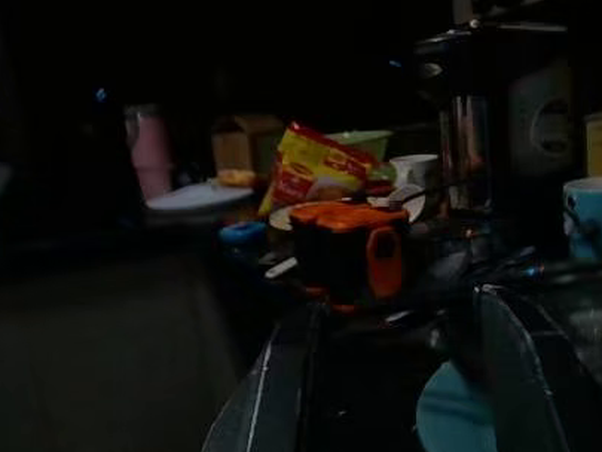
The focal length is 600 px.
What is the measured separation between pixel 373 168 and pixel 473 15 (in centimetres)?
32.8

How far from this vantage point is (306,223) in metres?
0.565

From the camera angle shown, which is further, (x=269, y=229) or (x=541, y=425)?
(x=269, y=229)

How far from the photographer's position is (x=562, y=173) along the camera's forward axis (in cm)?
66.3

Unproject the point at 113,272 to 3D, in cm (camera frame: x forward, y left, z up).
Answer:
(91.6, 27.5, -6.9)

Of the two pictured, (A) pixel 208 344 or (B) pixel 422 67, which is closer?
(B) pixel 422 67

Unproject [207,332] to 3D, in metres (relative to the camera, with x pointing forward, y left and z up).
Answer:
(0.934, 0.141, -0.162)

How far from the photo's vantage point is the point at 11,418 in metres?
0.915

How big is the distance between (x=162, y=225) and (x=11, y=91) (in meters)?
0.423

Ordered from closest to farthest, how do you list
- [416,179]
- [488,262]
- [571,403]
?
[571,403] → [488,262] → [416,179]

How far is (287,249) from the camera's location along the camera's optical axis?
0.688m

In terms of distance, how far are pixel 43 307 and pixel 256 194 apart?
360 mm

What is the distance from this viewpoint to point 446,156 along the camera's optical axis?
704 millimetres

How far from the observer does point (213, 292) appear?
0.902 meters

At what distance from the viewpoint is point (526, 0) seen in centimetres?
86.2

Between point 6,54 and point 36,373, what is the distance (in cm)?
56.2

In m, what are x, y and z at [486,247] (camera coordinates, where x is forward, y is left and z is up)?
(0.640, -0.203, -0.023)

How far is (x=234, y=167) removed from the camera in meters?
1.028

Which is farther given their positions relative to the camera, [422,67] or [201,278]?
[201,278]

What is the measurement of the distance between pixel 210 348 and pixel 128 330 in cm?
12.3

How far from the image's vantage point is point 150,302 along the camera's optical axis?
0.923 metres

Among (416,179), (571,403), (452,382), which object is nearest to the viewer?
(571,403)

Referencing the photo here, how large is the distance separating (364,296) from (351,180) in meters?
0.354
